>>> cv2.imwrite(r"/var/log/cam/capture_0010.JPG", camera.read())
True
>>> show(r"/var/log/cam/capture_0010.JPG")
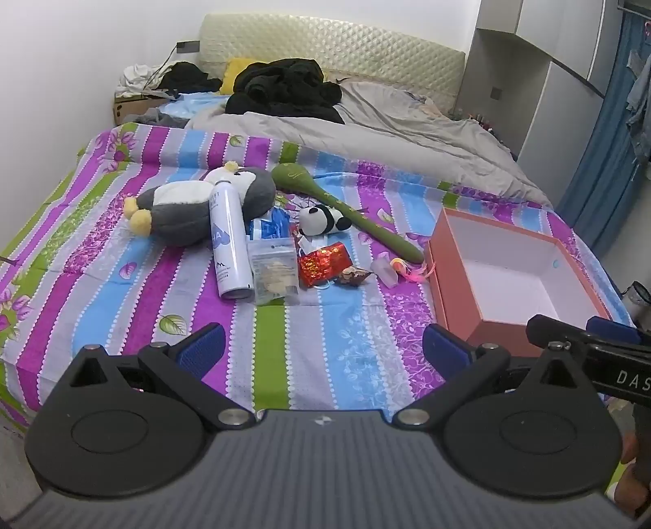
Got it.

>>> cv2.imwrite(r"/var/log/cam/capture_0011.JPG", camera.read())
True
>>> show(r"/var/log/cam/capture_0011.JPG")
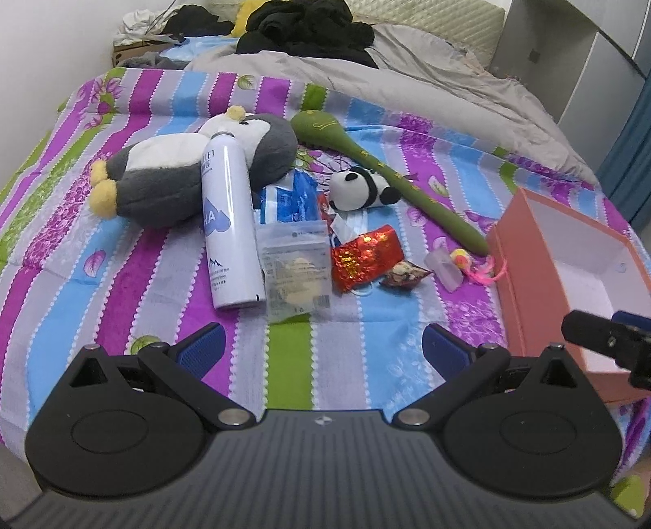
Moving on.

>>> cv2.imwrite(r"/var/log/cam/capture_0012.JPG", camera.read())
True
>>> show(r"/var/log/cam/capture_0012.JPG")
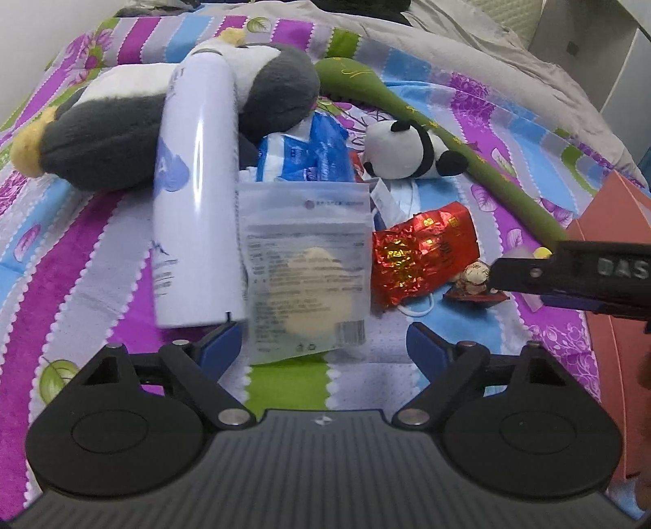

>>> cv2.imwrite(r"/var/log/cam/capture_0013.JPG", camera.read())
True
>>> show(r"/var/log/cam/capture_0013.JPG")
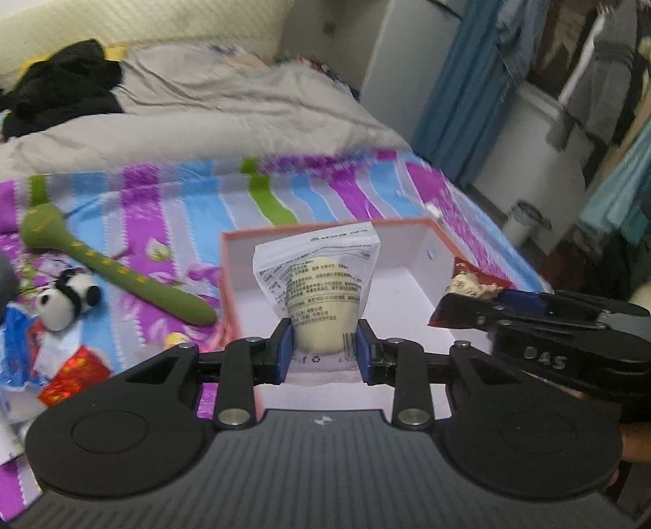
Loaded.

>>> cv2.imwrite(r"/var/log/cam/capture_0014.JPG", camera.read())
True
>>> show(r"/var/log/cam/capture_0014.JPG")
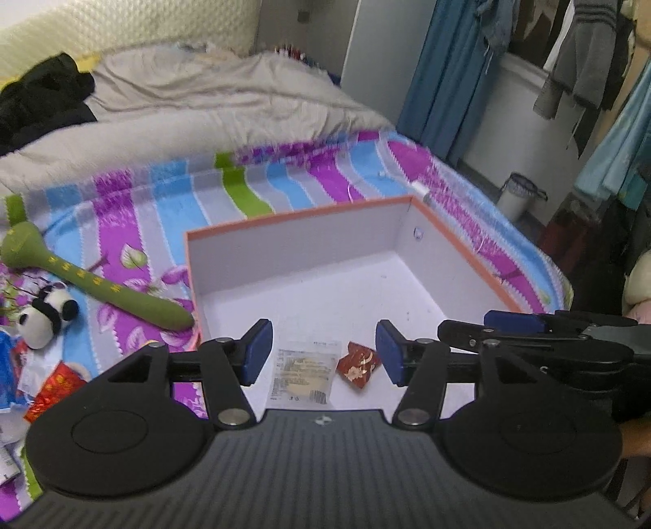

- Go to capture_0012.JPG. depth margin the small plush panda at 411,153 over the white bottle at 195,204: 10.7 centimetres.
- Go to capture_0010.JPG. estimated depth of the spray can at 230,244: 47.9 centimetres.
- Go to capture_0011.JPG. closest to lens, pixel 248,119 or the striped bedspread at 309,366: The striped bedspread at 309,366.
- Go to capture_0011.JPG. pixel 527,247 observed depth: 35.0 centimetres.
